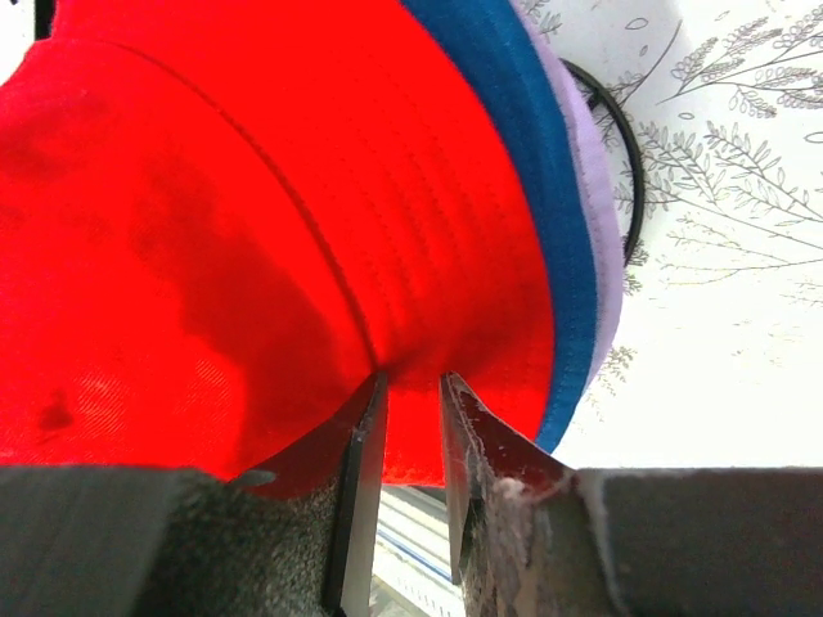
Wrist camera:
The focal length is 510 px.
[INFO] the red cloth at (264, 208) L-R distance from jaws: 3.5 centimetres left
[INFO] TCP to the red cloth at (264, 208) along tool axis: 1.4 centimetres
